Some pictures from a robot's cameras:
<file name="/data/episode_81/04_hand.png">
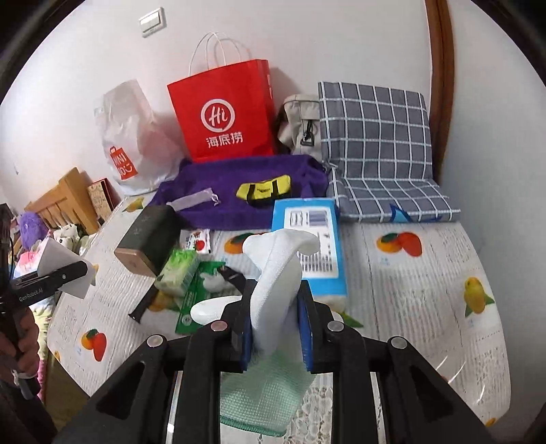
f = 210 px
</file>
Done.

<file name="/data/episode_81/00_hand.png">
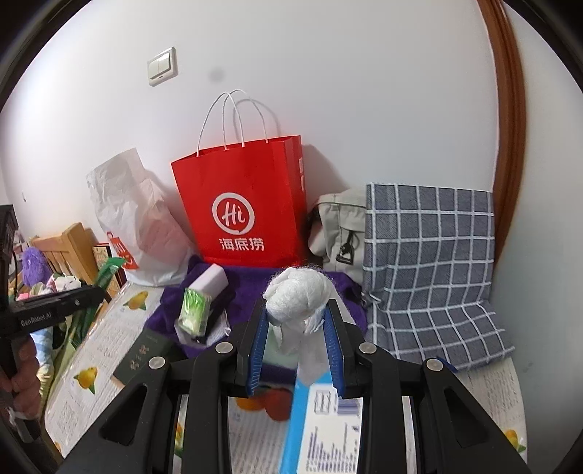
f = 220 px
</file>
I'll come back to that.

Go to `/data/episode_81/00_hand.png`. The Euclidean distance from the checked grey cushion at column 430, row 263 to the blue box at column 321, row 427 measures 0.287 meters.
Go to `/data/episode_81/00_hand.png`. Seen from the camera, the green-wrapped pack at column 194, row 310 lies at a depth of 0.345 meters.
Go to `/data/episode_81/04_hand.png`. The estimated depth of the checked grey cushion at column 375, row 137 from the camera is 0.370 meters.
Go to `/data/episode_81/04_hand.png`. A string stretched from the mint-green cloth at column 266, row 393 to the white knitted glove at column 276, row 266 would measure 0.070 meters.
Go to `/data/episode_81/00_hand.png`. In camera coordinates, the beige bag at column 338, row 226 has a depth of 0.397 meters.
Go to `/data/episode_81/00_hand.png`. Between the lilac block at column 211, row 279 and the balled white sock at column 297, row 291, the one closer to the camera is the balled white sock.
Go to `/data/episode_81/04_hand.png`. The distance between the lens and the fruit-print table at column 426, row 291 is 0.233 meters.
